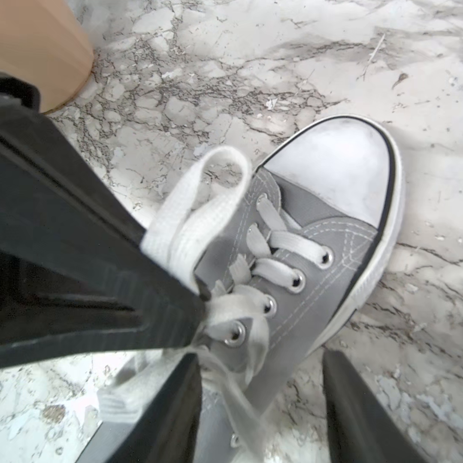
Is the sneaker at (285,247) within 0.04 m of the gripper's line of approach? yep
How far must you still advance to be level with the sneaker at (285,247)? roughly 4.7 cm
